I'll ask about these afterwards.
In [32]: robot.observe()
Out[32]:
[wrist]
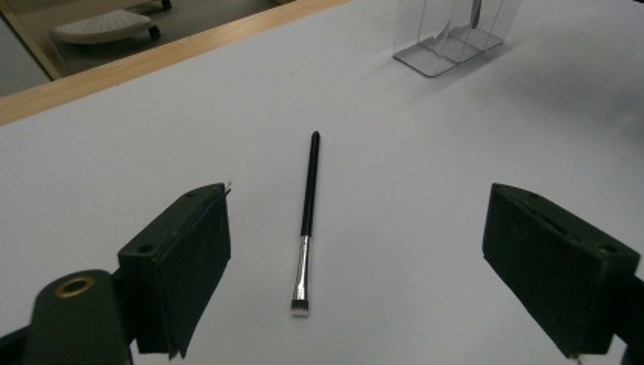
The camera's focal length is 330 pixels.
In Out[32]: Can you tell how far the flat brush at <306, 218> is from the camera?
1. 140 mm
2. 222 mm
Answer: 2.
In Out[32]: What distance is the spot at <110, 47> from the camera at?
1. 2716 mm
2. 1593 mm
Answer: 2.
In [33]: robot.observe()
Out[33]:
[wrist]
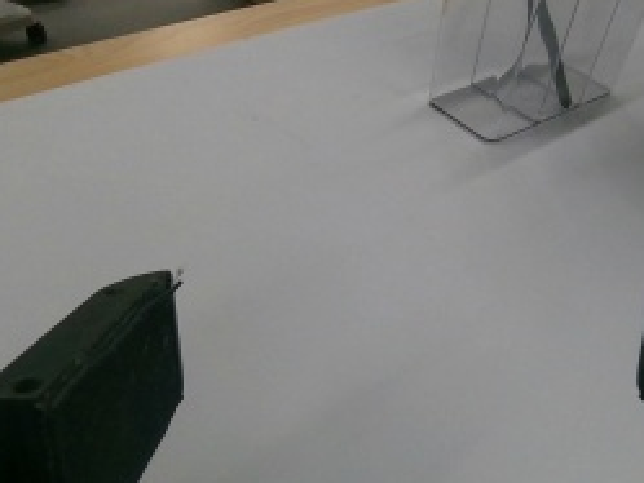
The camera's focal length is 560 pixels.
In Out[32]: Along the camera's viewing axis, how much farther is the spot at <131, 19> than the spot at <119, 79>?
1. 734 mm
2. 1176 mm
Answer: 2.
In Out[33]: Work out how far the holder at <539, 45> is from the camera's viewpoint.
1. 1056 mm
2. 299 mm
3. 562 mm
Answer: 2.
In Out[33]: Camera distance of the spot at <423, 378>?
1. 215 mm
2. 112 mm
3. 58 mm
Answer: 1.
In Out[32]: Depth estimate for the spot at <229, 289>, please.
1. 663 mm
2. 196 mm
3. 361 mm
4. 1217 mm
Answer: 2.
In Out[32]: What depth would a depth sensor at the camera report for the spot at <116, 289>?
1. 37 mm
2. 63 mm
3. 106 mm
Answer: 2.
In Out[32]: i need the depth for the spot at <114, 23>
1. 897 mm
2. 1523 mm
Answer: 2.
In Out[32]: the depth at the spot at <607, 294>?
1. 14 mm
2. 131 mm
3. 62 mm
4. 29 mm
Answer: 3.
